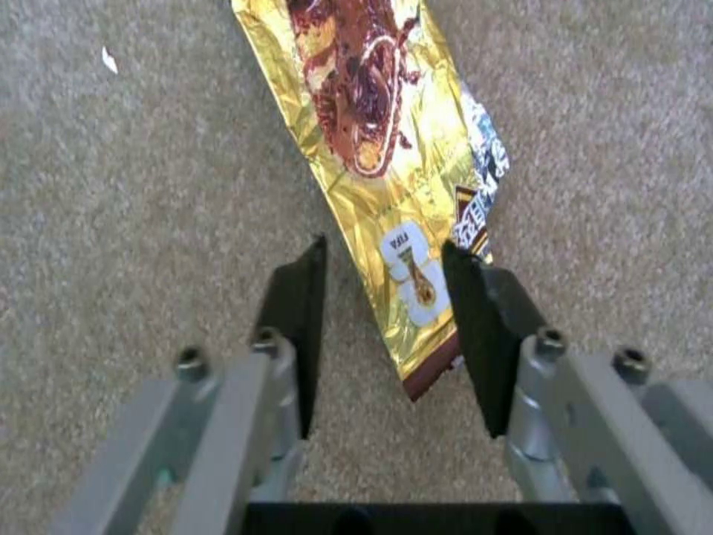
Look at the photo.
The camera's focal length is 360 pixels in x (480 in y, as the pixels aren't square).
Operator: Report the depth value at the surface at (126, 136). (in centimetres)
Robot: 15.3 cm
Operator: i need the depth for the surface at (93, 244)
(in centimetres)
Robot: 15.1 cm
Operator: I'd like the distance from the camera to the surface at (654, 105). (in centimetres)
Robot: 16.4 cm
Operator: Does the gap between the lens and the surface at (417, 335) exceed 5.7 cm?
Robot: yes
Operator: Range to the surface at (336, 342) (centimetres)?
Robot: 15.5 cm
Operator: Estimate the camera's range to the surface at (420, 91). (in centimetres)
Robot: 14.7 cm
